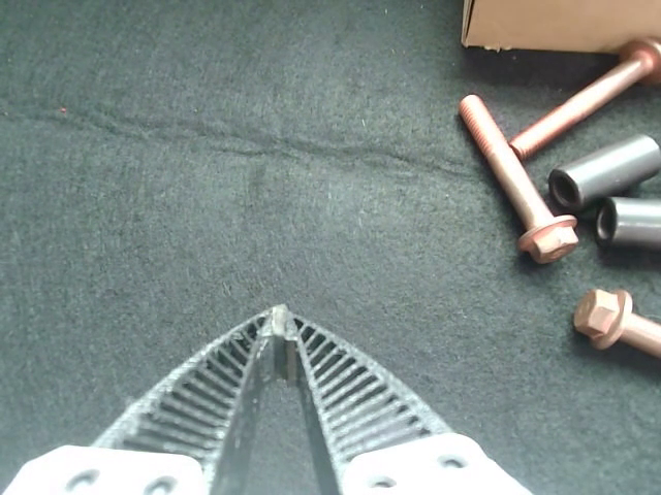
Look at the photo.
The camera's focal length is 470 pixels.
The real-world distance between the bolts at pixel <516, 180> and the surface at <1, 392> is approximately 19.1 cm.
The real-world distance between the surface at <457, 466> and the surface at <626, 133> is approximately 15.8 cm.
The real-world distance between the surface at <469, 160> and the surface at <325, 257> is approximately 6.6 cm.
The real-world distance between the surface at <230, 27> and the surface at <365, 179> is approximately 10.0 cm.
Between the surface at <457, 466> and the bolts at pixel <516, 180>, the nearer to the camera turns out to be the surface at <457, 466>.
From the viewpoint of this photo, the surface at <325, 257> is 16.7 cm away.
